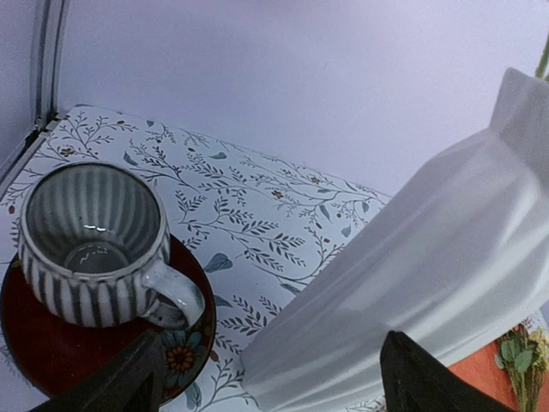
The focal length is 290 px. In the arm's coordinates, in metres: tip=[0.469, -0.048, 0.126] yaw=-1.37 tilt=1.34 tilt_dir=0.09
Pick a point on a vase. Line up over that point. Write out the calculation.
Vase: pixel (412, 257)
Going straight down, the gripper lands at: (198, 401)
Offset right in the picture ≈ 0.031 m
Offset up in the picture ≈ 0.018 m
Picture right, in the arm's axes = (cos(yaw), sin(yaw)) = (cos(-1.37), sin(-1.37)) = (0.199, -0.980)
Picture up, in the arm's axes = (-sin(yaw), cos(yaw)) = (0.980, 0.199)
Move = offset right · picture right + offset up · picture up = 0.031 · (0.199, -0.980) + 0.018 · (0.980, 0.199) = (0.024, -0.027) m
Goal = tip + move = (0.469, -0.048) + (0.024, -0.027) = (0.493, -0.075) m
Distance to move = √(0.024² + (-0.027)²) = 0.036 m
Lined up before moving (within 0.02 m)? 0.036 ≥ 0.02, so no
